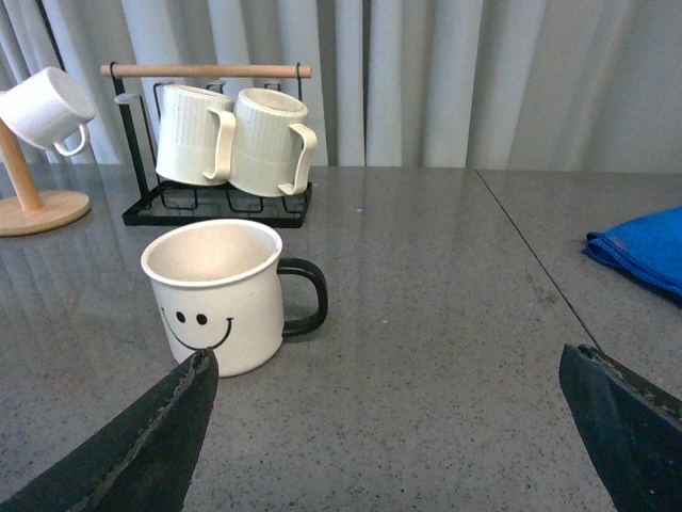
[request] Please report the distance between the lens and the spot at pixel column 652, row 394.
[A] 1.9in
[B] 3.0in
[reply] B
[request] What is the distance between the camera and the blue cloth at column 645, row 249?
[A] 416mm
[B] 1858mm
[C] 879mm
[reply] A
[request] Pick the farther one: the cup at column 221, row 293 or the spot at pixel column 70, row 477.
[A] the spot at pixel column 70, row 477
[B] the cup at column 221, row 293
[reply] B
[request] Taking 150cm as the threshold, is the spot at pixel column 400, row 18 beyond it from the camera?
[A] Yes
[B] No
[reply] B
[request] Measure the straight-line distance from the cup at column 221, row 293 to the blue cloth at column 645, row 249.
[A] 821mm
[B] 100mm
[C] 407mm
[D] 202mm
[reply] C
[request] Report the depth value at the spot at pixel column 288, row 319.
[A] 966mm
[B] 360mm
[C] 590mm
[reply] B
